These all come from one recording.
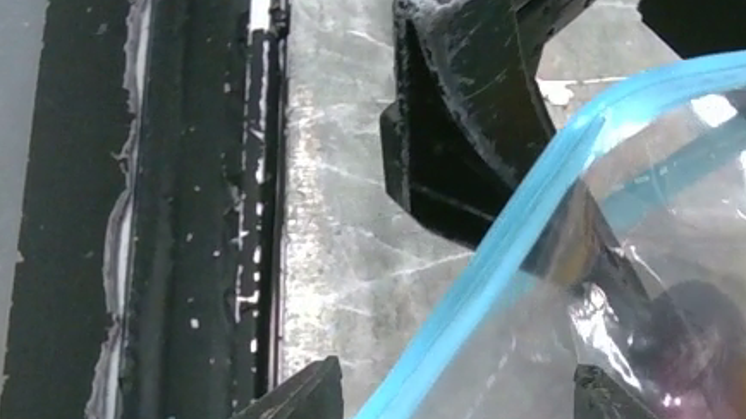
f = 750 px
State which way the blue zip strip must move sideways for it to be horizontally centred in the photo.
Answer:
Left.
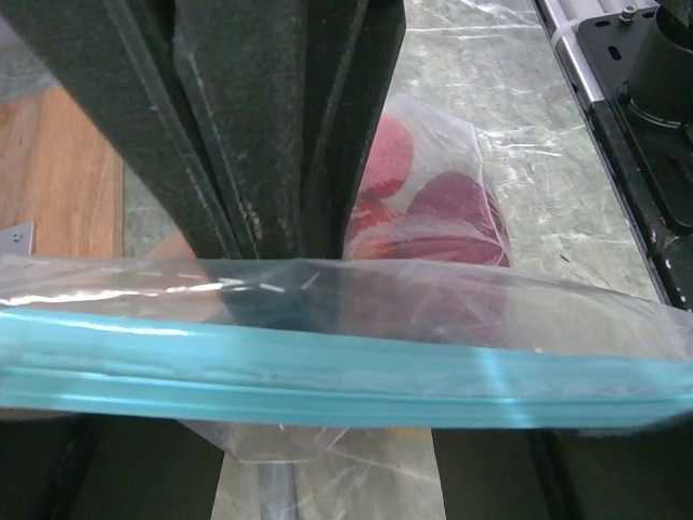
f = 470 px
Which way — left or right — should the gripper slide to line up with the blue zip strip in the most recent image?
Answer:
Left.
